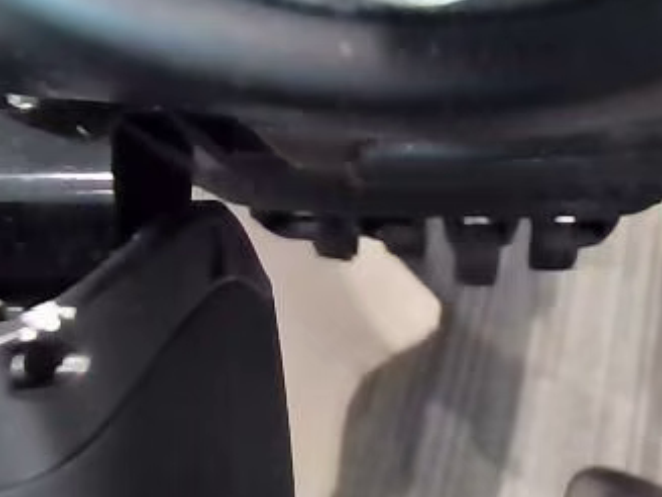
Pixel 616,150 appears at a camera distance of 6.3 cm.
Comparing pixel 616,437 with pixel 582,130, the nearer to the camera is pixel 582,130.
Looking through the camera, pixel 162,61 is about 4.9 cm away.
The camera sees pixel 208,27 at a depth of 4.7 cm.
As far as I can tell, pixel 640,130 is 5.9 cm from the camera.
